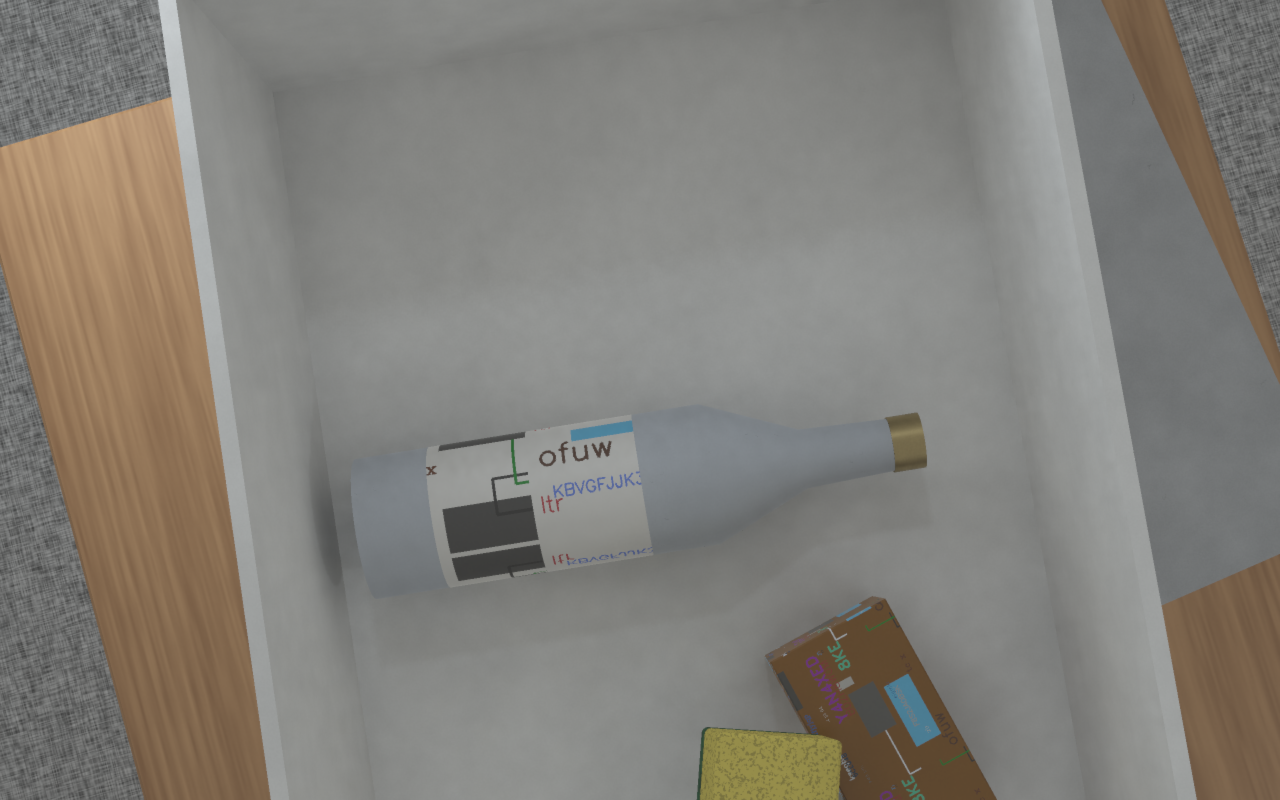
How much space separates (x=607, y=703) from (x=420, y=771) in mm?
109

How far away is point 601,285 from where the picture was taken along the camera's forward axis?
109.2cm

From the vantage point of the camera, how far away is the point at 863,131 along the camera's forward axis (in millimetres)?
1096

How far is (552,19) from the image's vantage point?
1050 millimetres

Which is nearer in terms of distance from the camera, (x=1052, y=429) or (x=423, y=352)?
(x=1052, y=429)

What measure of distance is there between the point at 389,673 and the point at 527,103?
32.8 cm

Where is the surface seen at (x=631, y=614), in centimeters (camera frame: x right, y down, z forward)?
(-0.5, 11.8, 107.6)

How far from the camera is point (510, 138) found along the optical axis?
1.100 m

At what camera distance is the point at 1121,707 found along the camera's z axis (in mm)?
933

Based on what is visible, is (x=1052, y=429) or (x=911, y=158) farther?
(x=911, y=158)

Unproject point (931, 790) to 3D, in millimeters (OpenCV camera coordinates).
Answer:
(149, 199, 994)

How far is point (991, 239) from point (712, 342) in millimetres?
164

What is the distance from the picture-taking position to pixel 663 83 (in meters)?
1.100

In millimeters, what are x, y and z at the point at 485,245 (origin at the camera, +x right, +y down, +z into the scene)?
(-87, -87, 1095)

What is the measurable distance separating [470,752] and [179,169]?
1.205 feet

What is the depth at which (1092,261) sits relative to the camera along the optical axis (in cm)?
86.9

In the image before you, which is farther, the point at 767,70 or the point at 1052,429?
the point at 767,70

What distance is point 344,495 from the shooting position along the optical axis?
108.5 centimetres

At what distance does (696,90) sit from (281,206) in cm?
24.1

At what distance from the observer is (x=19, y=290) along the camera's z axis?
3.615 ft

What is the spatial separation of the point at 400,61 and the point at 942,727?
466 millimetres
